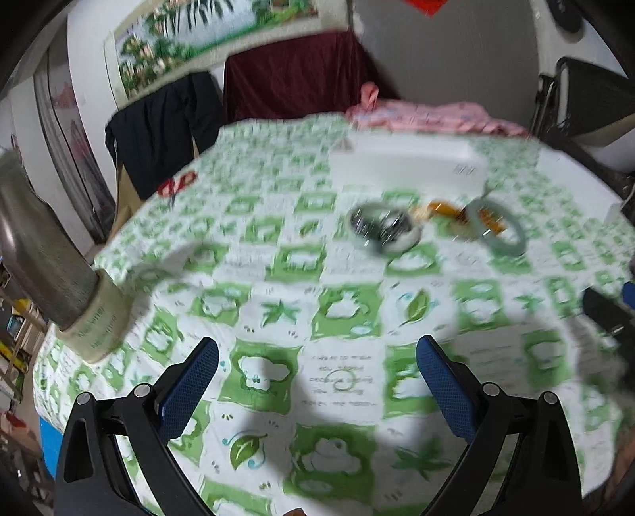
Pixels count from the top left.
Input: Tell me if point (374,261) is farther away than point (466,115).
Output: nope
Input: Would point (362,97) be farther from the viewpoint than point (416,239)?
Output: yep
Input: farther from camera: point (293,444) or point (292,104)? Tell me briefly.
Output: Probably point (292,104).
